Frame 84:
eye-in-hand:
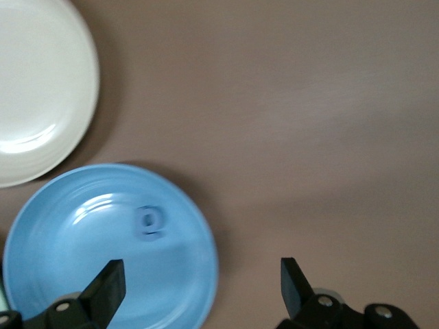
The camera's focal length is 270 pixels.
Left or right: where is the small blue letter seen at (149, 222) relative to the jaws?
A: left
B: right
A
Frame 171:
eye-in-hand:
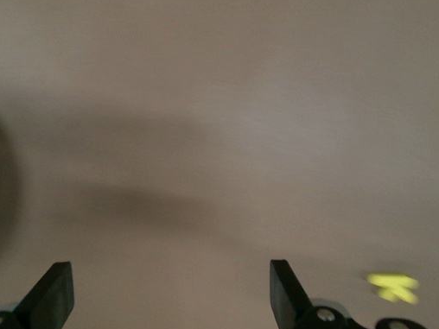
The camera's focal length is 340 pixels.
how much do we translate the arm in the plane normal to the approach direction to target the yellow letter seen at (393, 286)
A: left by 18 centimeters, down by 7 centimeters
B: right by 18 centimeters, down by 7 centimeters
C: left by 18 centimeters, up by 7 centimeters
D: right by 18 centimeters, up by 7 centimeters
B
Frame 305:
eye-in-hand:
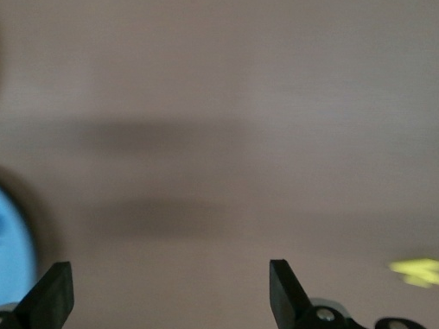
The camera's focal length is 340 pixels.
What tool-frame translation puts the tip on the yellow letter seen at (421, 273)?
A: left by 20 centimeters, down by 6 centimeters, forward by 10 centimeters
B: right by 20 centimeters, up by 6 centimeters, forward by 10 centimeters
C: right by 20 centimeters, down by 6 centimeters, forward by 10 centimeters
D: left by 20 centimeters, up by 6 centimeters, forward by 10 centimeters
C
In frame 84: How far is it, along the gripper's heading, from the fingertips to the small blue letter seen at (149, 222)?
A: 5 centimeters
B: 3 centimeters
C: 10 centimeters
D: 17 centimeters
C
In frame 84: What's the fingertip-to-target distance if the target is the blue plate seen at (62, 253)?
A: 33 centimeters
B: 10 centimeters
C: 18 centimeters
C
